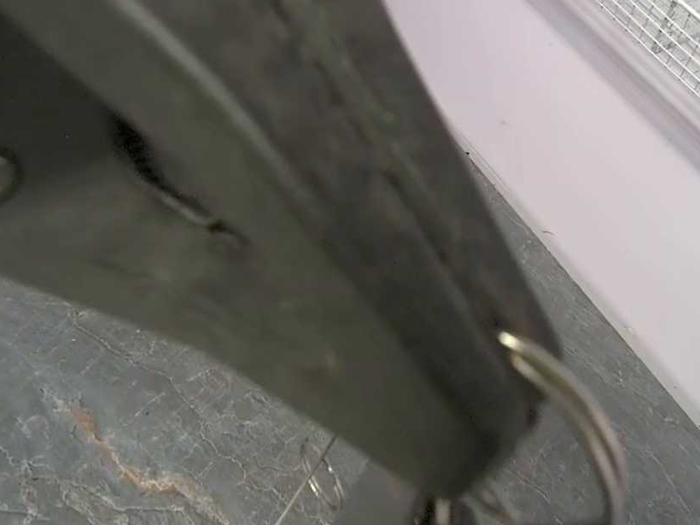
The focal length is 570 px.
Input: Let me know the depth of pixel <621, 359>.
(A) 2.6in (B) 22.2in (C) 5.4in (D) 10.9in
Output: (B)
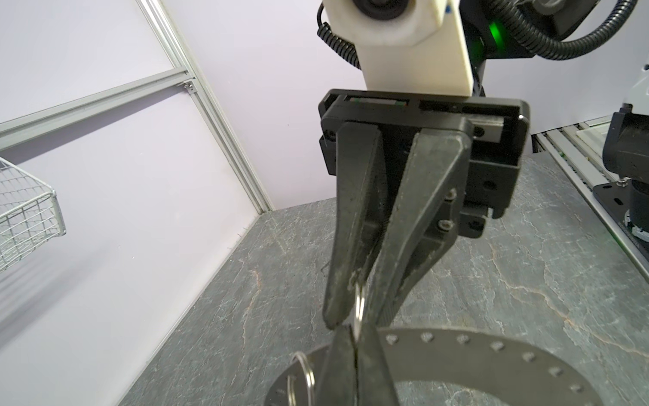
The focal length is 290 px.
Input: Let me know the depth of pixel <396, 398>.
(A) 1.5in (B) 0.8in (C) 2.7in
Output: (C)
